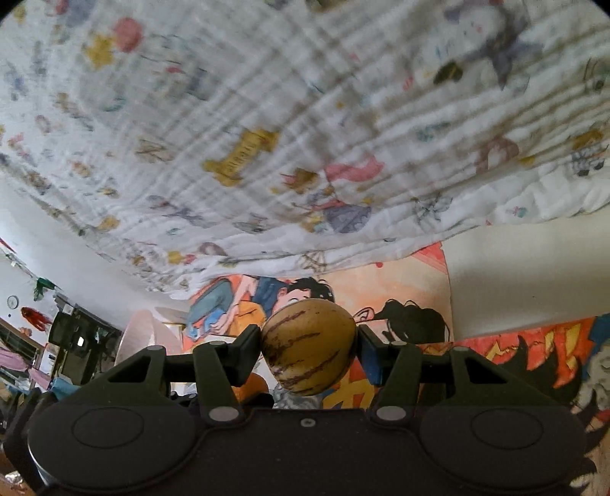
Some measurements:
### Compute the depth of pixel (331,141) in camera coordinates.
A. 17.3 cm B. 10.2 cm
A

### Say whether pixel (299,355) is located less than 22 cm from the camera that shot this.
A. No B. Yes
B

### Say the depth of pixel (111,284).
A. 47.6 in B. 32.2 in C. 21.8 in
B

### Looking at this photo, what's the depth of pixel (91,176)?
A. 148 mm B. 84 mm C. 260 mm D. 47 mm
C

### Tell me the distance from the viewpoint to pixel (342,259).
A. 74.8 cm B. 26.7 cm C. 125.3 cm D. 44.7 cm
B

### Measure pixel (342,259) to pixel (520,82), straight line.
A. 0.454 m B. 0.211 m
B

